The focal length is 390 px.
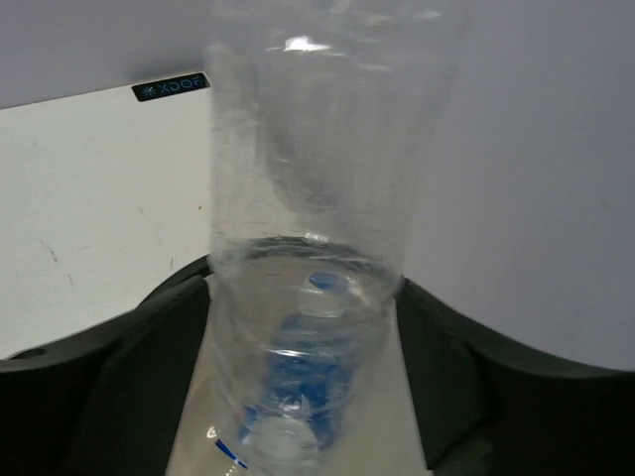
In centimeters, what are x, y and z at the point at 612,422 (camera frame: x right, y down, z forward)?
(3.4, 2.1, 4.5)

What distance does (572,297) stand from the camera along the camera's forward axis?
286 mm

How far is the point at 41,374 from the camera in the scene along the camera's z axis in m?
0.06

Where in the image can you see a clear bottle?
(307, 168)

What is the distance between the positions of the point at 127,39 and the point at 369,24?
33.5cm

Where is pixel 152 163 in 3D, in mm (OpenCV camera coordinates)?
(-219, -107, 513)

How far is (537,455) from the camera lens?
0.06m

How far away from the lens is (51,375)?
0.206 feet

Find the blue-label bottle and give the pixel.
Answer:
[298,372]

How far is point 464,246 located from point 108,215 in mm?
405

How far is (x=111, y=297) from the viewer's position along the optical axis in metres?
0.42

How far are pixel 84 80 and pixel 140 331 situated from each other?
564 mm

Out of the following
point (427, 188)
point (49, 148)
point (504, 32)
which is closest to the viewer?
point (504, 32)

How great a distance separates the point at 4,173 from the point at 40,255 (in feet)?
0.40

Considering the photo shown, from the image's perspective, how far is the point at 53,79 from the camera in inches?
19.68

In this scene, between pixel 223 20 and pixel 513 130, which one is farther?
pixel 223 20

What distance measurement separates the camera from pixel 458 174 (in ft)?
1.10

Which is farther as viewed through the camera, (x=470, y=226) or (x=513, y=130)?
(x=470, y=226)

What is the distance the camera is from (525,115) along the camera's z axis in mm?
268
